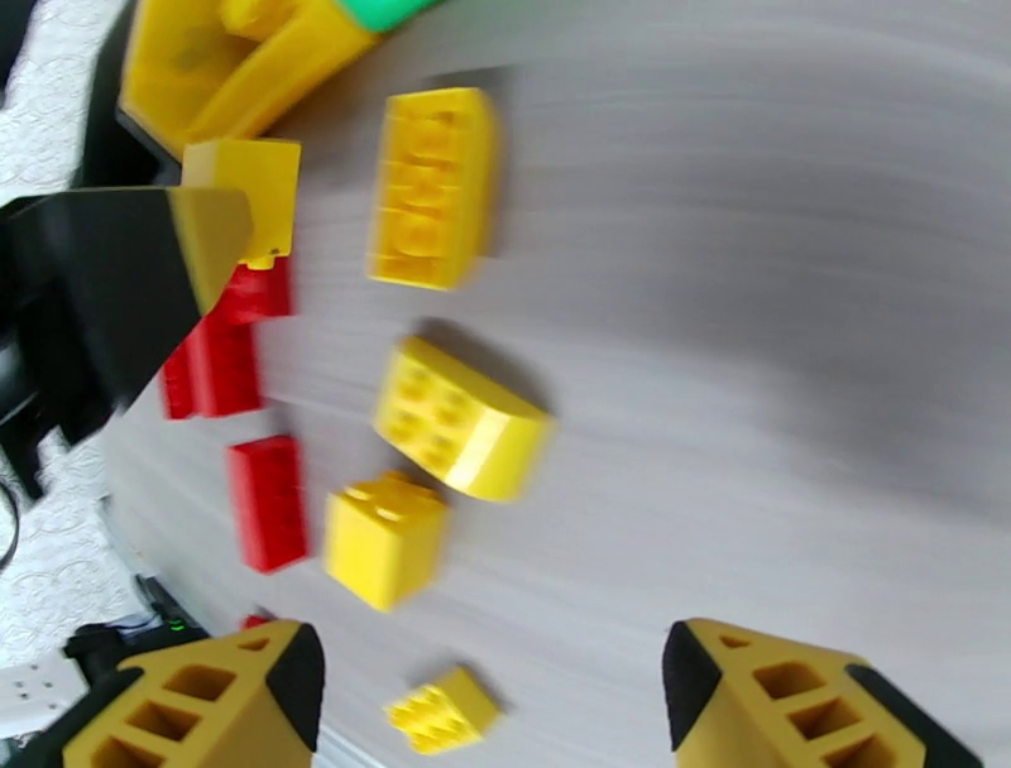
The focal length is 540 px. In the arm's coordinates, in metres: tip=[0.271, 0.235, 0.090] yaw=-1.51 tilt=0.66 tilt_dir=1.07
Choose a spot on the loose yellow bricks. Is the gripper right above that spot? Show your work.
Loose yellow bricks: at (461, 431)
Where the gripper would land: (653, 519)
Gap right in the picture ~ -0.056 m
Gap up in the picture ~ 0.025 m
Picture right, in the arm's axes = (cos(yaw), sin(yaw)) = (cos(-1.51), sin(-1.51)) = (0.061, -0.998)
Picture up, in the arm's axes = (-sin(yaw), cos(yaw)) = (0.998, 0.061)
Move = gap right * picture right + gap up * picture up = -0.056 * (0.061, -0.998) + 0.025 * (0.998, 0.061) = (0.022, 0.057) m
Goal = tip + move = (0.271, 0.235) + (0.022, 0.057) = (0.293, 0.292) m
Distance to move = sqrt(0.022**2 + 0.057**2) = 0.061 m
Lined up (within 0.02 m)? 0.061 >= 0.02, so no
